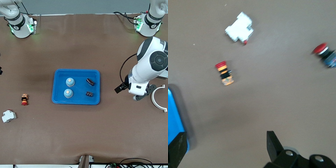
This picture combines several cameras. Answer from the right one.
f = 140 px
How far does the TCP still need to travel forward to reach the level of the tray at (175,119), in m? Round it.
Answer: About 0.34 metres.
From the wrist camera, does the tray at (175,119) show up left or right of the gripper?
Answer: Left!
